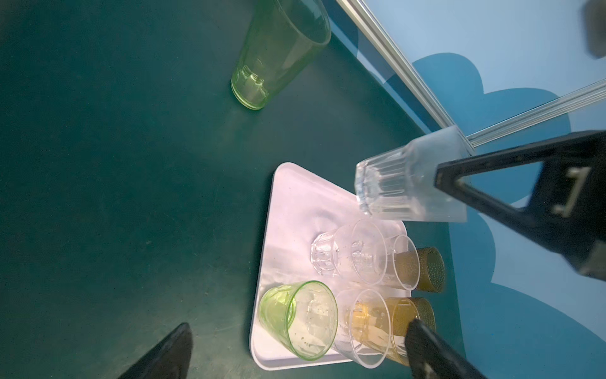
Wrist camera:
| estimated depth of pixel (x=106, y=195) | 8 in |
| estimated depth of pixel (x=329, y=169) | 16 in |
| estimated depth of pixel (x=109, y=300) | 8 in |
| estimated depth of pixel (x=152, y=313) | 8 in |
